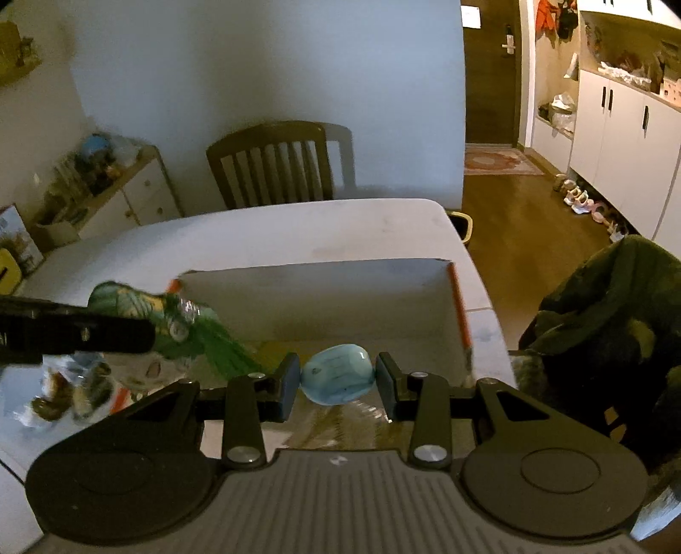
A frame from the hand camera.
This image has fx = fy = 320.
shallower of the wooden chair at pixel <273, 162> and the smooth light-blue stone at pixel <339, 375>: The smooth light-blue stone.
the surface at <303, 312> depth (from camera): 0.327 m.
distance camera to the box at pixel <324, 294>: 0.310 m.
